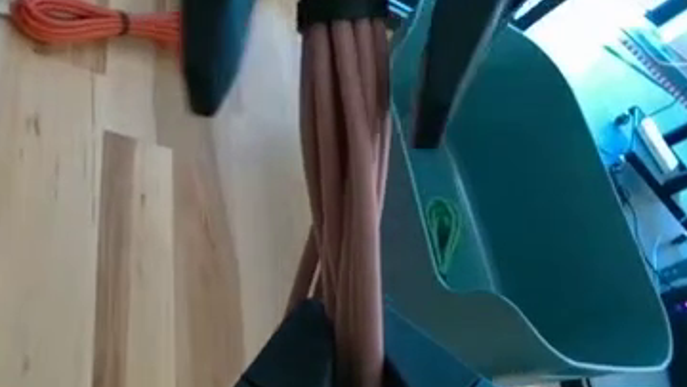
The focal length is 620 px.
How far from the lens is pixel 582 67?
3.718m

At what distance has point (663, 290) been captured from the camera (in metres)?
2.905

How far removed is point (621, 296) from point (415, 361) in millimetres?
425

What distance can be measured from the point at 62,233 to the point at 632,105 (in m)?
4.062

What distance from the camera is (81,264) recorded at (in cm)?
30.0

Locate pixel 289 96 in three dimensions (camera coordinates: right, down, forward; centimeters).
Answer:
(-4.3, -7.4, 47.5)

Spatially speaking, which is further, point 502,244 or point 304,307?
point 502,244

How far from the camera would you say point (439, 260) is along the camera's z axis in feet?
1.586

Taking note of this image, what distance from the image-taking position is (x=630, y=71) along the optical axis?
13.701 feet

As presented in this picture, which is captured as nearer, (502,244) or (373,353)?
(373,353)

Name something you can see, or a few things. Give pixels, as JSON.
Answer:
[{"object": "orange cable", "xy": [81, 20]}, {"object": "coiled pink-brown cable", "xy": [348, 122]}]

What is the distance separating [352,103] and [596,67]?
412.0 centimetres

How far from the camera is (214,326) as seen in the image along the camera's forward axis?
13.21 inches

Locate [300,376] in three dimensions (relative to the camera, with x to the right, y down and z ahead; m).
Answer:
(-0.005, 0.022, 0.074)

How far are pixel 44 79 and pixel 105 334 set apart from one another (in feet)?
0.493

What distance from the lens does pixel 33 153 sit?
31.1cm

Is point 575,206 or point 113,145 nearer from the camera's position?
point 113,145

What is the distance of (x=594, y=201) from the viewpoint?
490 millimetres
